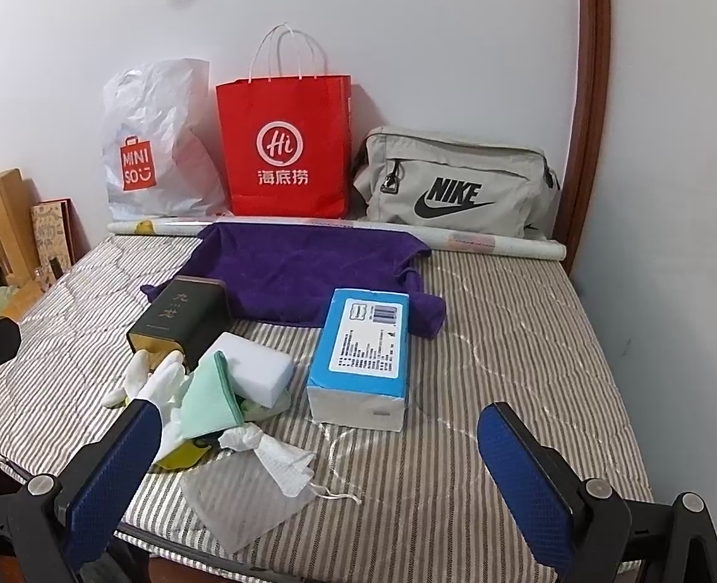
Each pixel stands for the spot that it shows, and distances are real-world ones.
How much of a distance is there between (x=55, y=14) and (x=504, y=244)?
1.171 meters

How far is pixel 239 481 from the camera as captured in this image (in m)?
0.312

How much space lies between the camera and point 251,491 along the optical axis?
0.305m

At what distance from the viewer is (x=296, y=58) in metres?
0.668

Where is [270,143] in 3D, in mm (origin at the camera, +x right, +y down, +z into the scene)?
(-155, -269, 658)

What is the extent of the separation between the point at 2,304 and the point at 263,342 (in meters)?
1.012

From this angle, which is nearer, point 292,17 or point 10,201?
point 292,17

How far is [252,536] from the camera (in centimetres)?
26.8

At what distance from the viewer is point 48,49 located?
1.986ft

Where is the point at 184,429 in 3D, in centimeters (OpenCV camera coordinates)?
(-15.6, 12.6, 31.1)

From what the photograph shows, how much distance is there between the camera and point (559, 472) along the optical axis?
0.077 meters

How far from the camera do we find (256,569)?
0.253m

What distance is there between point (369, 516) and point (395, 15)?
31.17 inches

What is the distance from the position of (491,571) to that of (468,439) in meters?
0.139

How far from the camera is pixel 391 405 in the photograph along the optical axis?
33.9 cm

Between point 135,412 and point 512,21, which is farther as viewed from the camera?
point 512,21

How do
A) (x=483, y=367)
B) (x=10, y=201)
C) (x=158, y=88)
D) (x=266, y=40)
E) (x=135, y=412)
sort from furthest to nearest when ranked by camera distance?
(x=10, y=201) > (x=266, y=40) > (x=158, y=88) > (x=483, y=367) > (x=135, y=412)

